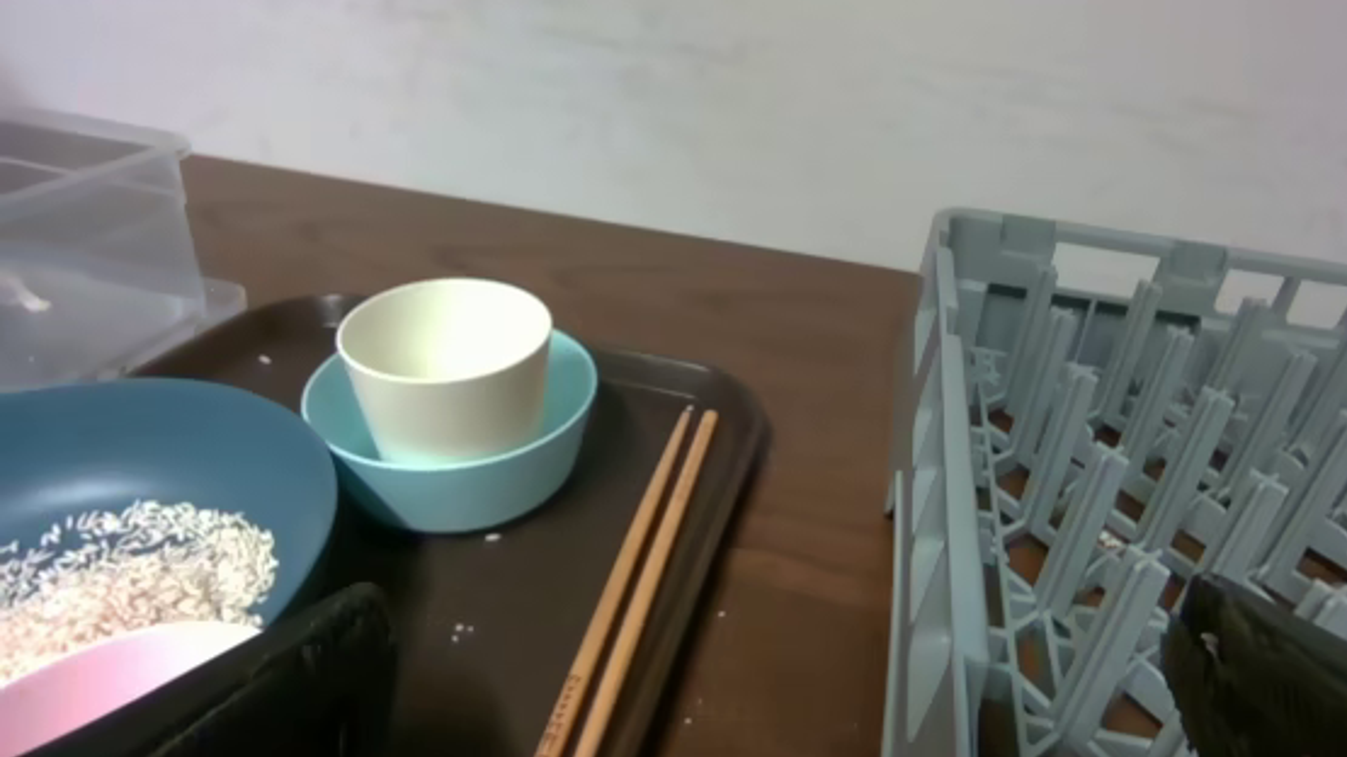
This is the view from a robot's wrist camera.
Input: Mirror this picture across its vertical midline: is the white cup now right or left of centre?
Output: Right.
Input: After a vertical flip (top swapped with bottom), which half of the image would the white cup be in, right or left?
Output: Left.
